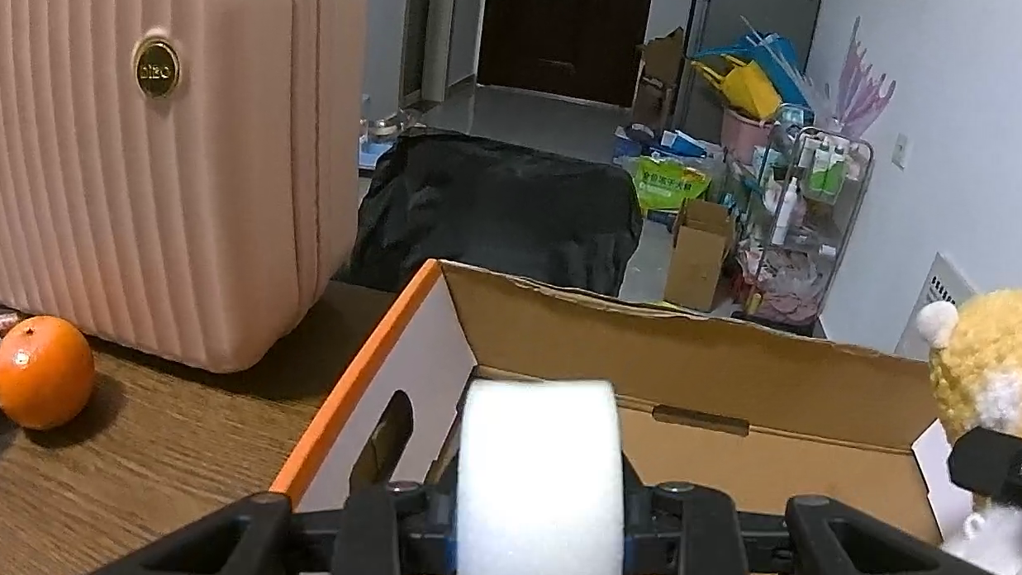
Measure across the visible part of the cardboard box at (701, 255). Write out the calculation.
Real size ≈ 17.2 cm
Opposite edges: (672, 247), (723, 262)
Size in the image = √((723 - 672)² + (262 - 247)²) = 53 px
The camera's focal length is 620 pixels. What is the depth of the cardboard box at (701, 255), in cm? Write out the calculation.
Depth = focal length · real size / size in the image = 620 · 17.2 / 53 = 201.2 cm
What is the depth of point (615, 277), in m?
1.028
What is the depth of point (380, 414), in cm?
24.9
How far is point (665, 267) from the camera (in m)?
2.215
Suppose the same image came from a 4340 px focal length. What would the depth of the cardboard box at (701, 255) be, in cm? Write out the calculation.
Depth = focal length · real size / size in the image = 4340 · 17.2 / 53 = 1408.5 cm
